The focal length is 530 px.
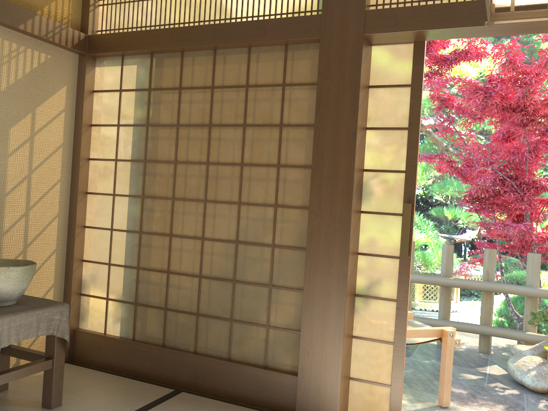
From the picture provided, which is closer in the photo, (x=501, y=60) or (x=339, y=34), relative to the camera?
(x=339, y=34)

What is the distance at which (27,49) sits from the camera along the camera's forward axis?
11.3 ft

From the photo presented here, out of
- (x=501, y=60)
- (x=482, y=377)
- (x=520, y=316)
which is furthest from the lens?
(x=520, y=316)

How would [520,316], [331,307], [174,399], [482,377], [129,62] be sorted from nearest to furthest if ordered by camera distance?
1. [331,307]
2. [174,399]
3. [129,62]
4. [482,377]
5. [520,316]

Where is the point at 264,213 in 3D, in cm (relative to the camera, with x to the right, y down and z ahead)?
(-6, 5, 331)

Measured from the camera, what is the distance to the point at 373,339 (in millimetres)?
3114

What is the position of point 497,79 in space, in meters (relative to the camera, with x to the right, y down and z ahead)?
(2.12, -1.20, 5.00)

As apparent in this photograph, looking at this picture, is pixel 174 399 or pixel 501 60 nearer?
pixel 174 399

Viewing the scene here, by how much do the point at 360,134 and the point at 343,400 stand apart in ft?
5.05

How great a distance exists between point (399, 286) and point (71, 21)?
2890mm

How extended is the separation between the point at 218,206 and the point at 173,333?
923mm

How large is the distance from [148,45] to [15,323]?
1.96 meters

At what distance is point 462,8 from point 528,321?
2.96 metres

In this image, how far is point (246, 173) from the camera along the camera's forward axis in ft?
11.0

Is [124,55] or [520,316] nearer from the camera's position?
[124,55]

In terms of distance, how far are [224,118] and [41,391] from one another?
6.66ft

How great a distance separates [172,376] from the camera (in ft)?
11.5

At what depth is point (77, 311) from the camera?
389cm

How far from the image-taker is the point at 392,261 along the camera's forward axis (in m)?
3.08

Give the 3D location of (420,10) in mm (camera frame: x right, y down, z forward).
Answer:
(790, -1053, 2847)

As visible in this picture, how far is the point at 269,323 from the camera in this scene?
3275 millimetres

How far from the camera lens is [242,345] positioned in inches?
132

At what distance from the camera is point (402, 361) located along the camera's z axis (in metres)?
3.03
